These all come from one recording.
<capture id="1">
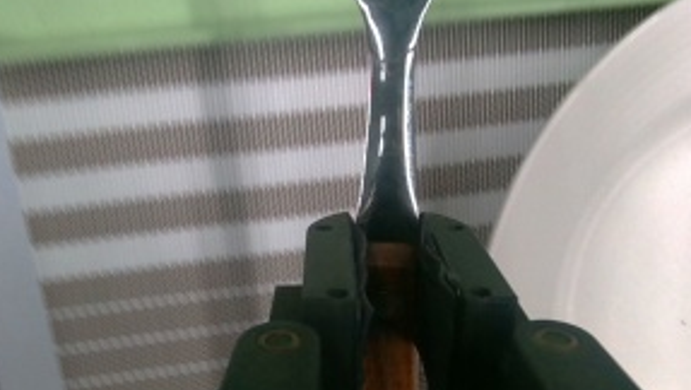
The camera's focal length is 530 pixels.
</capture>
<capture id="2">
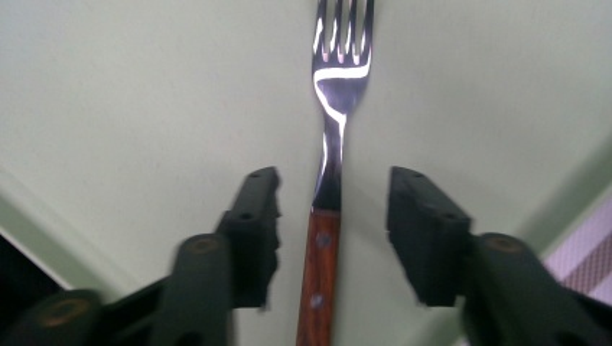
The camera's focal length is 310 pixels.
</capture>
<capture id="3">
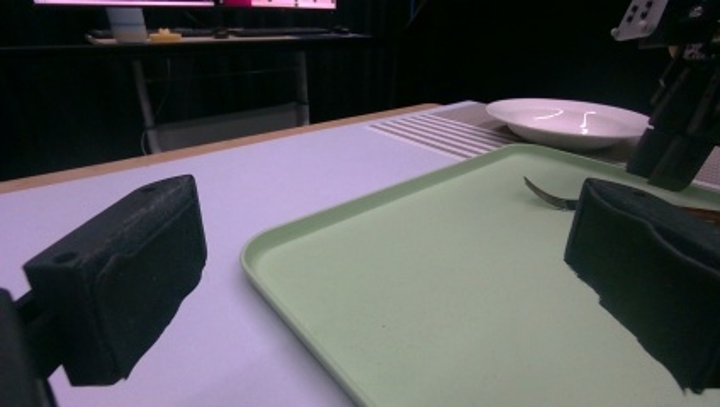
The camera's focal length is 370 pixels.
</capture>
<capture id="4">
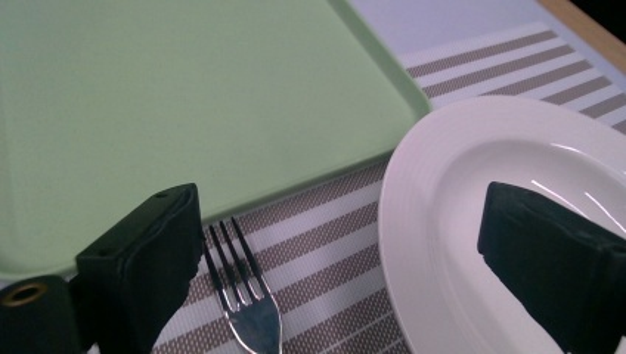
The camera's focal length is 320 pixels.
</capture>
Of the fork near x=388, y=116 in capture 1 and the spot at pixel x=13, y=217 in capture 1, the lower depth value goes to the fork near x=388, y=116 in capture 1.
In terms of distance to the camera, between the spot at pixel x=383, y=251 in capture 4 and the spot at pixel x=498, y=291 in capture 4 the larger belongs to the spot at pixel x=498, y=291 in capture 4.
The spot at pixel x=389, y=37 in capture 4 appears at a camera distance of 28.3cm.
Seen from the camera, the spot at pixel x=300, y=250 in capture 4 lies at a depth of 17.5cm.
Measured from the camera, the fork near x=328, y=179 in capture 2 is 13.9cm away.
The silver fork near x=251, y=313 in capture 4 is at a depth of 15.3cm.
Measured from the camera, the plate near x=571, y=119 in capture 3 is 54.5cm away.
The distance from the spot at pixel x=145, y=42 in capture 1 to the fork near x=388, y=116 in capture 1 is 9.7cm.
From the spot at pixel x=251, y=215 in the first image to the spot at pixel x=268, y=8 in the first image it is 6.6cm.
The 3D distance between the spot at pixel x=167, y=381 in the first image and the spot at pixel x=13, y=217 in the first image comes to 7.5cm.
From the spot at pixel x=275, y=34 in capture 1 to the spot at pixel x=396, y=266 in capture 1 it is 9.7cm.
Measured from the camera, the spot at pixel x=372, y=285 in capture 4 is 17.1cm away.
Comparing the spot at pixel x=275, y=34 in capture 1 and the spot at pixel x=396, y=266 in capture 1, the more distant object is the spot at pixel x=275, y=34 in capture 1.
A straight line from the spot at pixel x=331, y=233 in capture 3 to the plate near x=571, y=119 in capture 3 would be 44.9cm long.
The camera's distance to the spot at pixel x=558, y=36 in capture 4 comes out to 32.6cm.
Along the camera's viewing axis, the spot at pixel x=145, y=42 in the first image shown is 15.8cm out.
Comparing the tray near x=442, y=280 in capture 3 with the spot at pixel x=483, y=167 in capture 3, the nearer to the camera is the tray near x=442, y=280 in capture 3.
